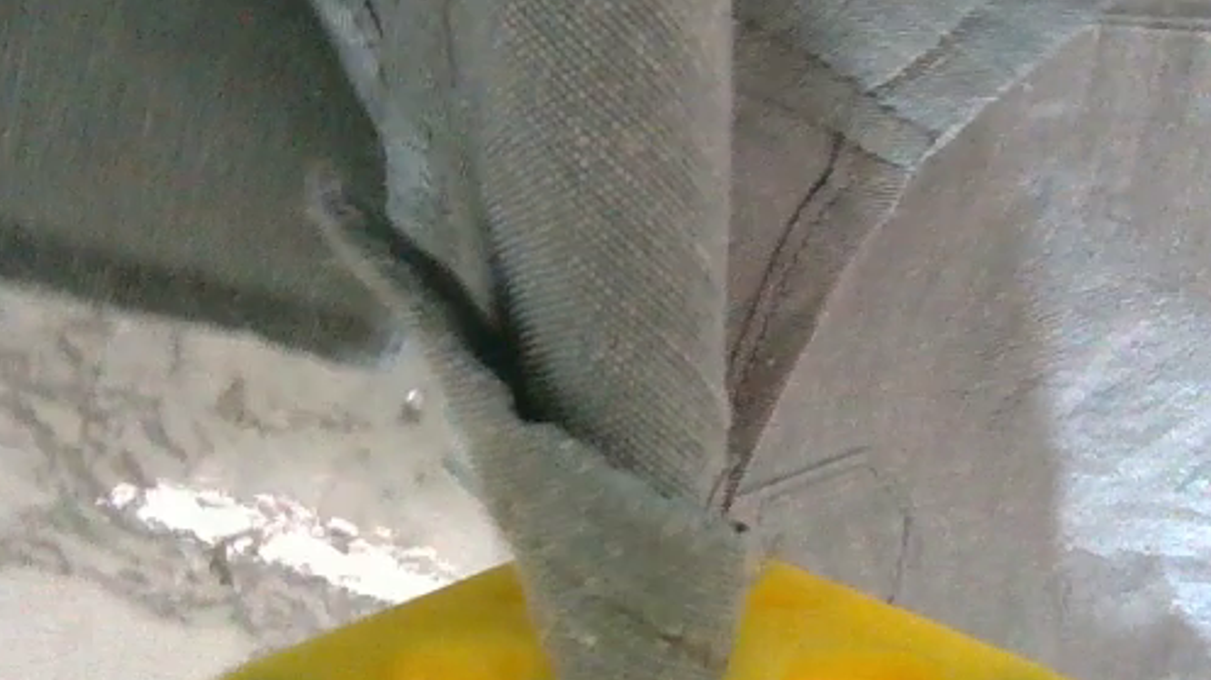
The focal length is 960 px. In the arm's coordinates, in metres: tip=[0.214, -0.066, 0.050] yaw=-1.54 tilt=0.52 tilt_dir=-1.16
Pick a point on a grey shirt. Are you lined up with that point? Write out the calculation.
Grey shirt: at (1083, 327)
Going straight down, the gripper lands at: (518, 438)
Offset right in the picture ≈ 0.096 m
Offset up in the picture ≈ 0.004 m
Picture right, in the arm's axes = (cos(yaw), sin(yaw)) = (cos(-1.54), sin(-1.54)) = (0.031, -1.000)
Picture up, in the arm's axes = (-sin(yaw), cos(yaw)) = (1.000, 0.031)
Move = offset right · picture right + offset up · picture up = 0.096 · (0.031, -1.000) + 0.004 · (1.000, 0.031) = (0.007, -0.096) m
New position = tip + move = (0.214, -0.066) + (0.007, -0.096) = (0.221, -0.162) m
Distance to move = √(0.007² + (-0.096)²) = 0.096 m
Lined up (within 0.02 m)? 0.096 ≥ 0.02, so no
